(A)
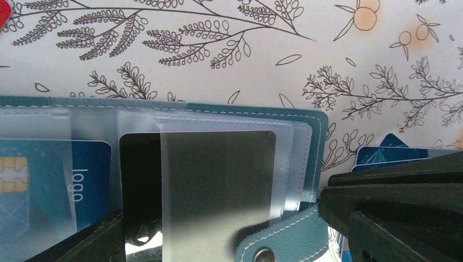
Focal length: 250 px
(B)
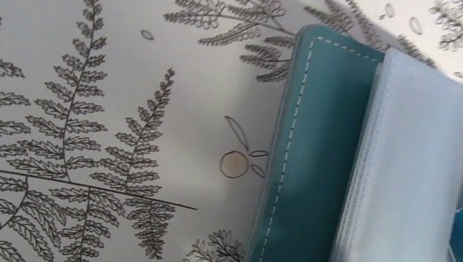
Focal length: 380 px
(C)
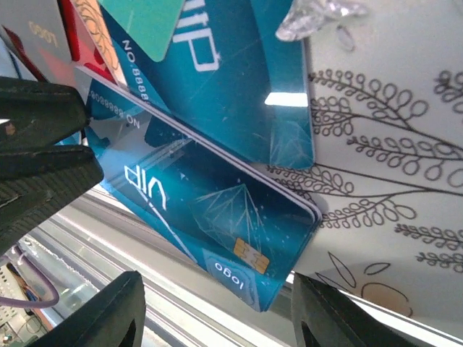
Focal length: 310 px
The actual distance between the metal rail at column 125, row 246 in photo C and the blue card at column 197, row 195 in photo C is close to 8.9 cm.
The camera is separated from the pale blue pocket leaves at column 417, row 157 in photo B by 10.7 cm.
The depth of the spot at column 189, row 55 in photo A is 9.2 cm.
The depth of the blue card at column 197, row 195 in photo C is 8.9 cm.
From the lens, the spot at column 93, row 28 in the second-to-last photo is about 9.2 cm away.
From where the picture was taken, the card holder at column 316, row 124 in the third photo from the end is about 10.3 cm away.
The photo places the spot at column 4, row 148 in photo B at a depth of 8.7 cm.
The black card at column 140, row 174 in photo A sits 8.6 cm from the camera.
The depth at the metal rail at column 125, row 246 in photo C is 15.9 cm.
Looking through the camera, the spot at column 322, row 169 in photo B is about 10.4 cm away.
